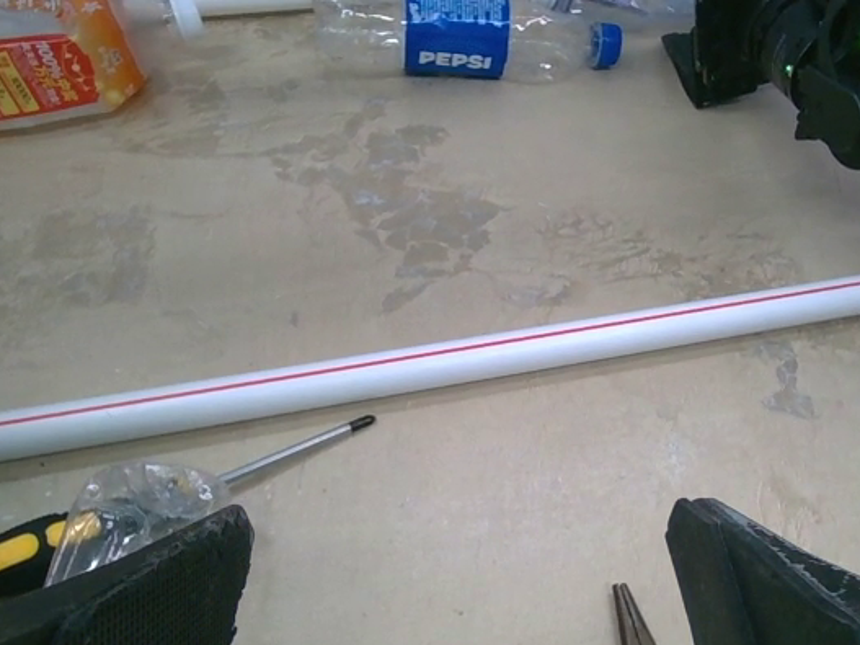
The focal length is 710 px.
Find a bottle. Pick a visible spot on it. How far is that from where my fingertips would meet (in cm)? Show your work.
Where the fingertips would meet: at (473, 511), depth ≈ 14.8 cm
Bottle: at (482, 40), depth ≈ 51.6 cm
Forward = object depth - fingertip depth = 51.6 - 14.8 = 36.8 cm
Right of the fingertips ≈ -1.2 cm
Down from the fingertips ≈ -28.6 cm
Straight-line distance = sqrt(forward^2 + right^2 + down^2) = sqrt(36.8^2 + (-1.2)^2 + (-28.6)^2) = 46.6 cm
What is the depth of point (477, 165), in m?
0.500
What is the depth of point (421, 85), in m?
0.539
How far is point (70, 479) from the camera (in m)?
0.363
